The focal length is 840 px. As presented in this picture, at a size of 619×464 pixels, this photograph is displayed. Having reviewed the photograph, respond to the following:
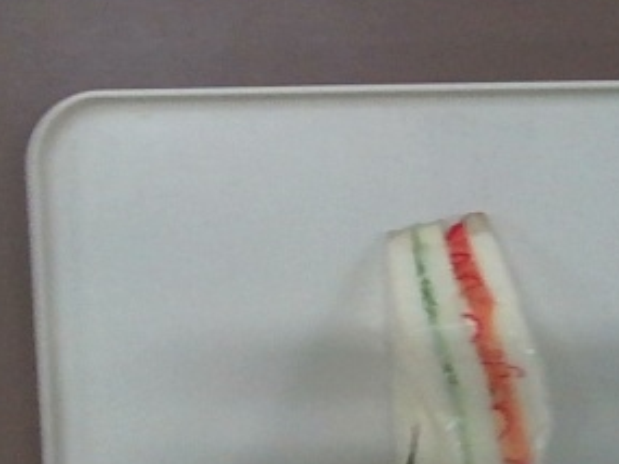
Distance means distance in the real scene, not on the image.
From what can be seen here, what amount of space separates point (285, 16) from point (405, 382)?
0.180m

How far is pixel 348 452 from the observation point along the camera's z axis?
15.99 inches

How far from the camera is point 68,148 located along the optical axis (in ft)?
1.295

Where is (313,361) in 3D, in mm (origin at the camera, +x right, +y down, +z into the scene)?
(2, 62, 403)

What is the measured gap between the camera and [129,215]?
39.8cm

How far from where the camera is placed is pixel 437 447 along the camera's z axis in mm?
384

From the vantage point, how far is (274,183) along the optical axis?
1.303 ft

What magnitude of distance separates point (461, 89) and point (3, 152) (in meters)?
0.217

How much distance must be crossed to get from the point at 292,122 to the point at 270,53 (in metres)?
0.034

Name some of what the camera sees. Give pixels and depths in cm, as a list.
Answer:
- cream tray (194,289): 40.1 cm
- sandwich (474,376): 38.0 cm

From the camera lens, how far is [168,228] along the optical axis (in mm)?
398

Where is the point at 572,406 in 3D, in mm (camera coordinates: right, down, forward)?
(127, 85, 404)

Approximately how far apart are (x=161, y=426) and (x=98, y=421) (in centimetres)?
3.1

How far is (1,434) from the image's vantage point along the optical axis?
40.8 cm

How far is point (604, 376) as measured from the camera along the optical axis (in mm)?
403
